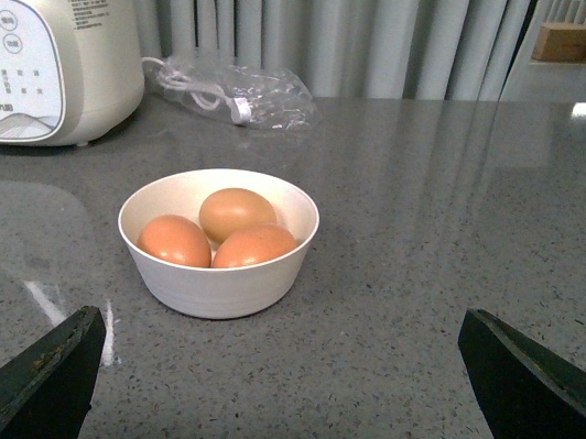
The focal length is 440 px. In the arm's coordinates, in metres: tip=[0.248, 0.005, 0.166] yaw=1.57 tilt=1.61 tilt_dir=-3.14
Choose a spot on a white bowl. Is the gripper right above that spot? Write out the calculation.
White bowl: at (202, 293)
Spot straight below the gripper: below the image
Gap right in the image: about -0.029 m
Gap up in the image: about 0.105 m
Image right, in the arm's axes = (cos(yaw), sin(yaw)) = (cos(1.57), sin(1.57)) = (0.001, 1.000)
Image up, in the arm's axes = (-sin(yaw), cos(yaw)) = (-1.000, 0.001)
Move = gap right * image right + gap up * image up = -0.029 * (0.001, 1.000) + 0.105 * (-1.000, 0.001) = (-0.105, -0.029) m
Target = tip + move = (0.248, 0.005) + (-0.105, -0.029) = (0.143, -0.024) m
Length of the move = sqrt((-0.105)^2 + (-0.029)^2) = 0.109 m
Lined up (within 0.02 m)? 0.109 >= 0.02, so no
